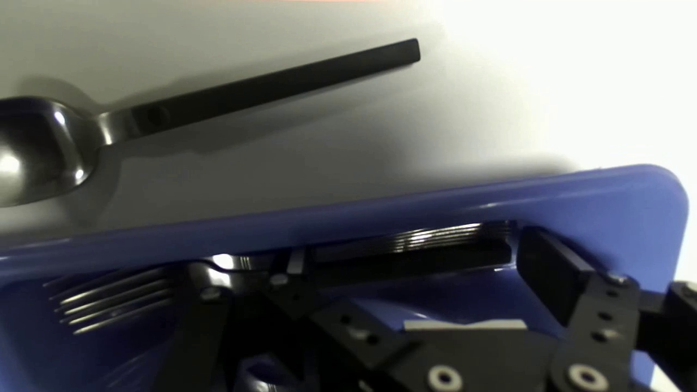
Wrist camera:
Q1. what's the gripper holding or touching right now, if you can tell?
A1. can't tell for sure, jaws are down over the bin

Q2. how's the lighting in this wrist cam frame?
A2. uneven, blown out at upper right

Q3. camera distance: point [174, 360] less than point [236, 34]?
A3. Yes

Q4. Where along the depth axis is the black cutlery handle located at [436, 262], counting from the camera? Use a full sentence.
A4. The camera's distance to the black cutlery handle located at [436, 262] comes out to 16.7 centimeters.

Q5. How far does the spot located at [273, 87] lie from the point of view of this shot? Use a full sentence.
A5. The estimated depth of the spot located at [273, 87] from the camera is 14.9 centimeters.

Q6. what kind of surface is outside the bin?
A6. It's a plain, pale white or grey surface.

